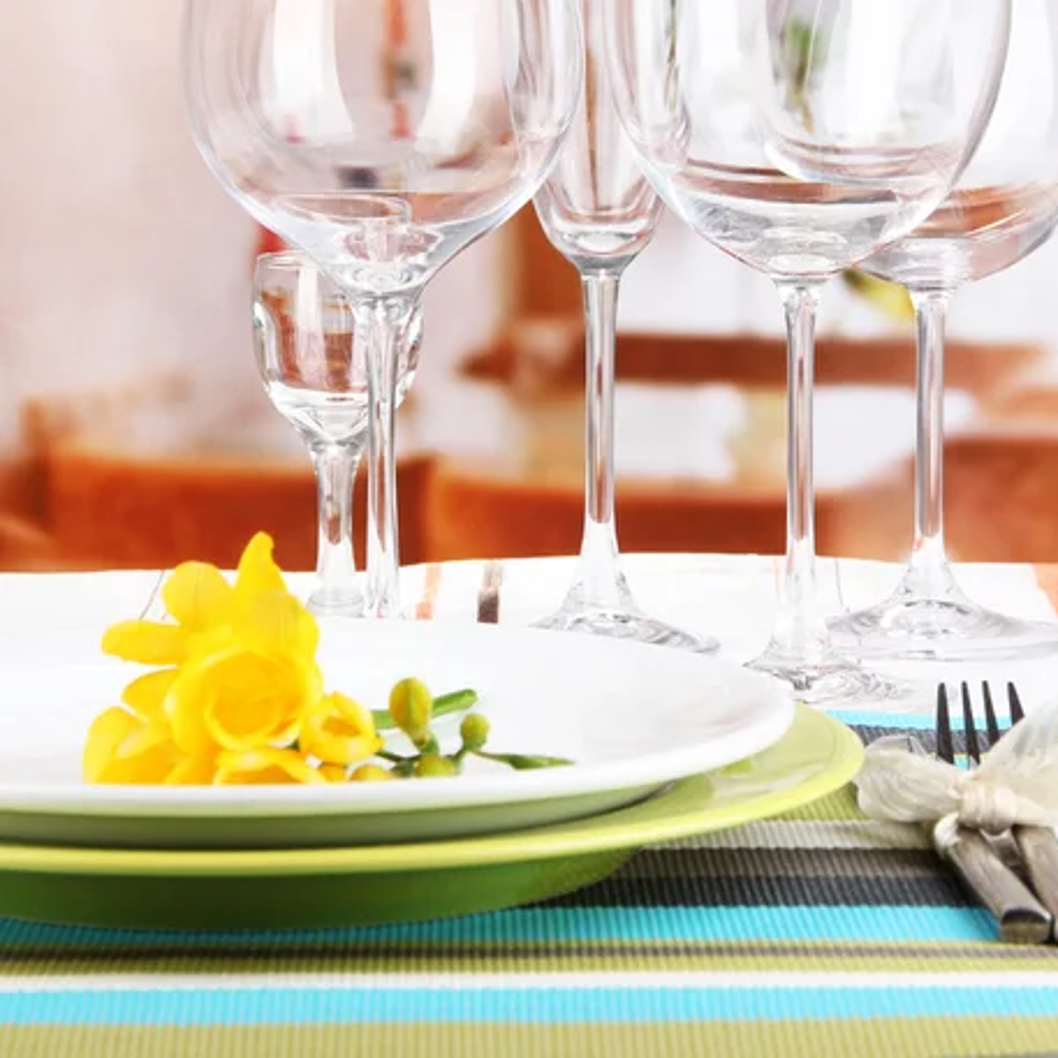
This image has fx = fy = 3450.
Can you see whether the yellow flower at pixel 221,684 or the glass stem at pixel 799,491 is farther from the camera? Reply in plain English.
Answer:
For the yellow flower at pixel 221,684 versus the glass stem at pixel 799,491, the deeper object is the glass stem.
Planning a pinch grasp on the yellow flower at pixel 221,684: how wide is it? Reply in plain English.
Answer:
The estimated width of the yellow flower at pixel 221,684 is 2.2 inches.
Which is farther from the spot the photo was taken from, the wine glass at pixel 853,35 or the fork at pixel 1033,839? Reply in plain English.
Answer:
Depth comparison of the wine glass at pixel 853,35 and the fork at pixel 1033,839: the farther is the wine glass.
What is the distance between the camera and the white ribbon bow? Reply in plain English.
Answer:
Judging by eye, the white ribbon bow is 29.0 inches from the camera.
